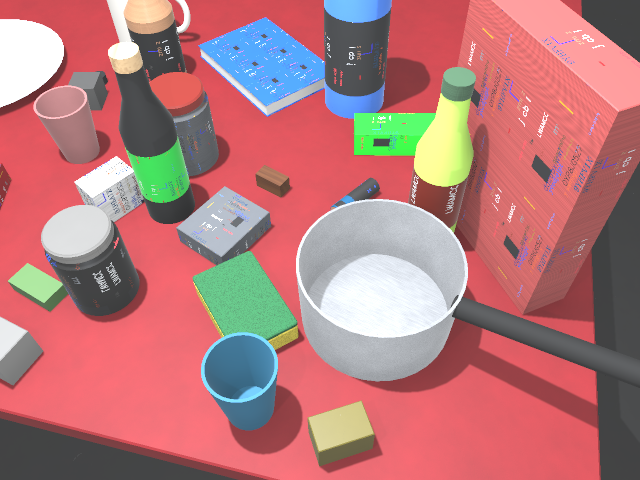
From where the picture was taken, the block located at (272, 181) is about seventy-seven centimetres away.
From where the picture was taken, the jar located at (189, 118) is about seventy-three centimetres away.
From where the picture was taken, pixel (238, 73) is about ninety-one centimetres away.
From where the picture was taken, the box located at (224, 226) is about seventy-one centimetres away.
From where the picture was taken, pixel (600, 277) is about one hundred seventy-three centimetres away.
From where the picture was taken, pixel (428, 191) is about sixty-four centimetres away.
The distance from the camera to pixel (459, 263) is sixty-one centimetres.
